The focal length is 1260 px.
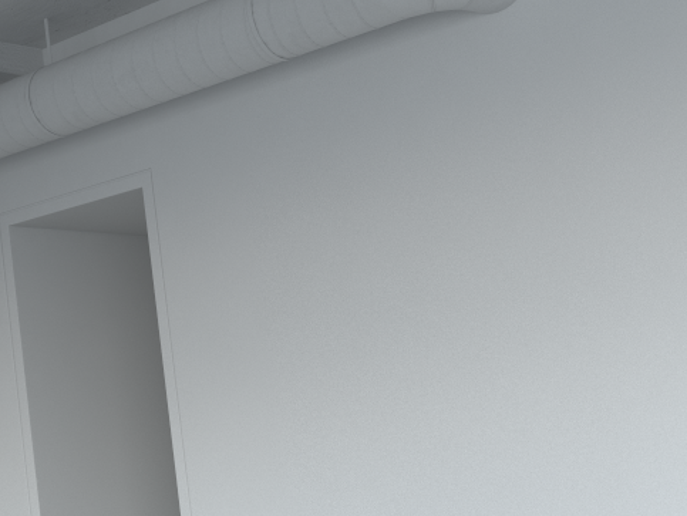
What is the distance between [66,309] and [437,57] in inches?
103

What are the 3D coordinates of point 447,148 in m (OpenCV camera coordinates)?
(0.38, -0.40, 4.68)

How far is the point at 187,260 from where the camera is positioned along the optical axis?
5.44 metres

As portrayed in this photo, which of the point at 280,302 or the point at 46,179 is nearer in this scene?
the point at 280,302

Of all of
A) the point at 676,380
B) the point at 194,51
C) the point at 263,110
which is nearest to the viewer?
the point at 676,380

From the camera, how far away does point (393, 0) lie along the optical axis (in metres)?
4.38

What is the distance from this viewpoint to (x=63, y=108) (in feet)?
17.4

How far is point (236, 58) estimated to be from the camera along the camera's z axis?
15.7ft

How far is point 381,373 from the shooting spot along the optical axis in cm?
484

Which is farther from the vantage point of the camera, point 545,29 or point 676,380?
point 545,29

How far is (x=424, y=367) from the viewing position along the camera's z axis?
4727 millimetres

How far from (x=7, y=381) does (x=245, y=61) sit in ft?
7.55

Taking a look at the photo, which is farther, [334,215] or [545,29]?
[334,215]

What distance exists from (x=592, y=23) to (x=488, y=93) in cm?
44

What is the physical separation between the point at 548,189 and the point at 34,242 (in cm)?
291

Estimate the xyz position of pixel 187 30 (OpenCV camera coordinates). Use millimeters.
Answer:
(-601, -871, 4855)

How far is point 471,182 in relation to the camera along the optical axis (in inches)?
182

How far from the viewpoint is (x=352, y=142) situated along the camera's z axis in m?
4.93

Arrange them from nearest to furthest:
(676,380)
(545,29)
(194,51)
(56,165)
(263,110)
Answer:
(676,380) < (545,29) < (194,51) < (263,110) < (56,165)

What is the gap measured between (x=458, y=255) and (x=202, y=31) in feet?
4.21

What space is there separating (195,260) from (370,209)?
3.05ft

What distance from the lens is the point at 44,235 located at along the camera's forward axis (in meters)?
6.34

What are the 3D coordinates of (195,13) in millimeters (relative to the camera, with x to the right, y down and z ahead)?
(-569, -935, 4858)
